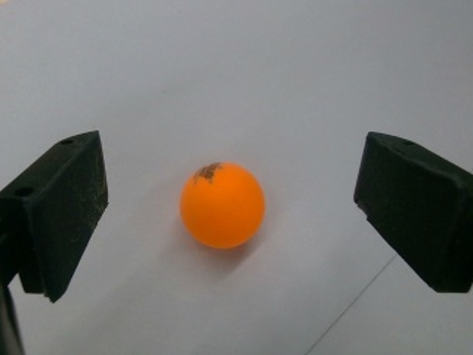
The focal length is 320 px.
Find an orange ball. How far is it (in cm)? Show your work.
Pixel: (223, 203)
Edges: (222, 163), (222, 247)
Size in the image = 247 - 163 = 84 px
True size ≈ 3.7 cm
Distance = focal length × true size / size in the image = 320 × 3.7 / 84 = 14.1 cm
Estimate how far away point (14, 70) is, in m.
0.204
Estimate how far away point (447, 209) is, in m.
0.071
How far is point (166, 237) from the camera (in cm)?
16.2
